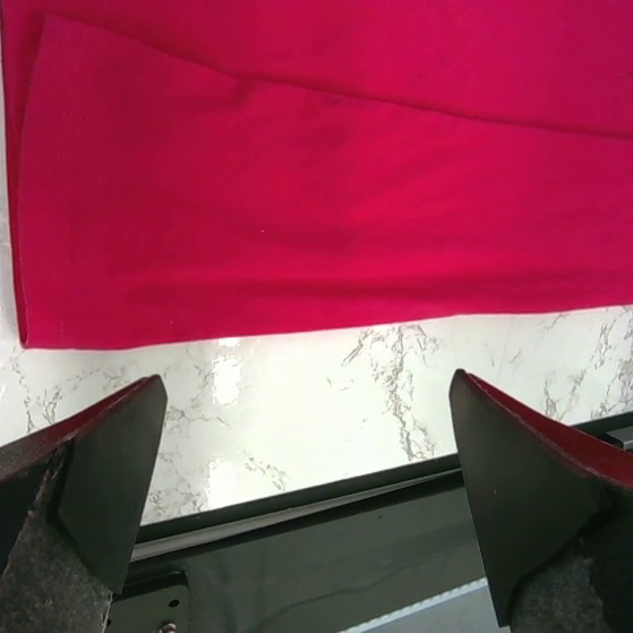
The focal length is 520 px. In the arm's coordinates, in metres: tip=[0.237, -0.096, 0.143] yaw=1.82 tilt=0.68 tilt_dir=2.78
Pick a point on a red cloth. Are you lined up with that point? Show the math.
Red cloth: pixel (377, 161)
Going straight down, the gripper lands at: (197, 277)
Gap right in the picture ≈ 0.104 m
Gap up in the picture ≈ 0.054 m
Picture right, in the arm's axes = (cos(yaw), sin(yaw)) = (cos(1.82), sin(1.82)) = (-0.247, 0.969)
Picture up, in the arm's axes = (-sin(yaw), cos(yaw)) = (-0.969, -0.247)
Move = gap right × picture right + gap up × picture up = 0.104 × (-0.247, 0.969) + 0.054 × (-0.969, -0.247) = (-0.078, 0.087) m
New position = tip + move = (0.237, -0.096) + (-0.078, 0.087) = (0.159, -0.009) m
Length of the move = √((-0.078)² + 0.087²) = 0.117 m
Lined up (within 0.02 m)? 0.117 ≥ 0.02, so no
